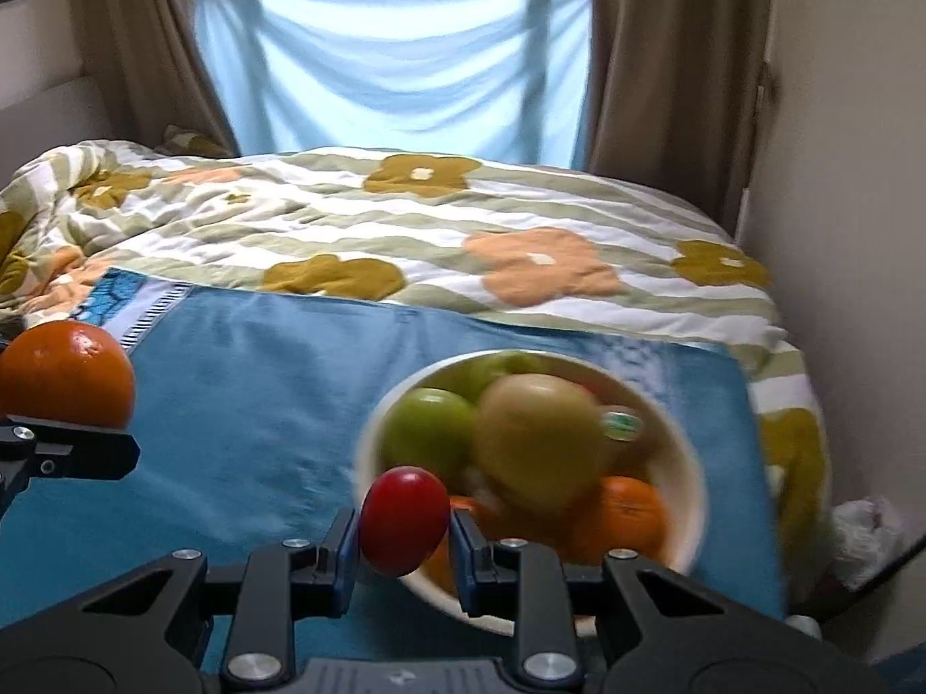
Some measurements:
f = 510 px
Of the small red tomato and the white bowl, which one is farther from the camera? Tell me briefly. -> That's the white bowl.
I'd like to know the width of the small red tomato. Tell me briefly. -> I'd estimate 2.5 cm.
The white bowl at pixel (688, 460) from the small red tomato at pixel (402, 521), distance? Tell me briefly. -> About 22.1 cm.
